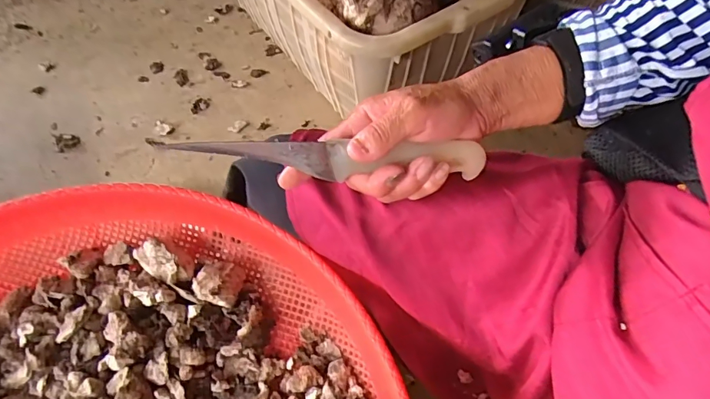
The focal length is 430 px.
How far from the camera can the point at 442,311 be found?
34.7 cm

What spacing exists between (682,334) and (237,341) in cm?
31.9

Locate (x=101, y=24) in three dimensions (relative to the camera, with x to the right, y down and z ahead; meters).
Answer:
(-0.622, -0.431, 1.059)

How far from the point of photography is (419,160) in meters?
0.296

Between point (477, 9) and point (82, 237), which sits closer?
point (82, 237)

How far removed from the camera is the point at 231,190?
39.7 cm

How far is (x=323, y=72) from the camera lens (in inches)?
30.70

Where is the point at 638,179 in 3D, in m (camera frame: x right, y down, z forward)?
(0.218, -0.016, 0.330)

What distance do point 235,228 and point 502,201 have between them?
0.235 m

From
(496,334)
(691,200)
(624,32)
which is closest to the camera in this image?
(691,200)

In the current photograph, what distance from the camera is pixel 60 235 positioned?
413 millimetres

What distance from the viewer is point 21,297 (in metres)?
0.388

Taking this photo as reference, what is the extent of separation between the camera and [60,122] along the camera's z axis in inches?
34.62

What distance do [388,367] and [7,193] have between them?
818mm

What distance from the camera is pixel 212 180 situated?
84.9 centimetres

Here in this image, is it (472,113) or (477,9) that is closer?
(472,113)

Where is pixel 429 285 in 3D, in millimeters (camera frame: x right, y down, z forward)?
(59, 68, 340)

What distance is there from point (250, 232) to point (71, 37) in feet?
3.189

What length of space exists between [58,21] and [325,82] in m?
0.745

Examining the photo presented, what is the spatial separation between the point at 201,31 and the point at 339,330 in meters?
0.915

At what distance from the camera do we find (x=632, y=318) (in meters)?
0.269

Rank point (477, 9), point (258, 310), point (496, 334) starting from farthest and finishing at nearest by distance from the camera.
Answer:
point (477, 9)
point (258, 310)
point (496, 334)
